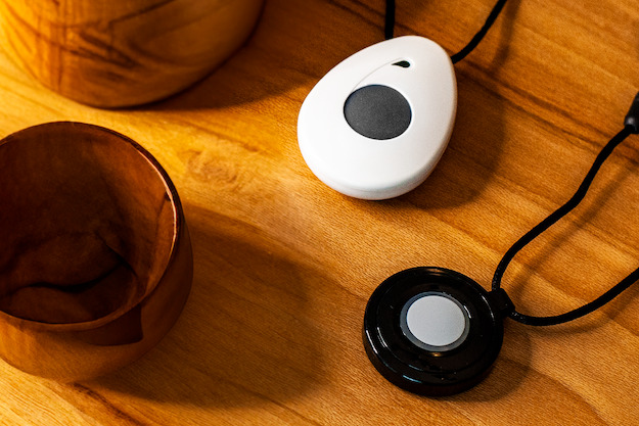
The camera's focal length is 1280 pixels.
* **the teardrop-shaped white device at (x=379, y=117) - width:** 0.038 meters
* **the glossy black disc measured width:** 0.035 meters
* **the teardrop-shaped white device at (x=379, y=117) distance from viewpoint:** 0.346 meters
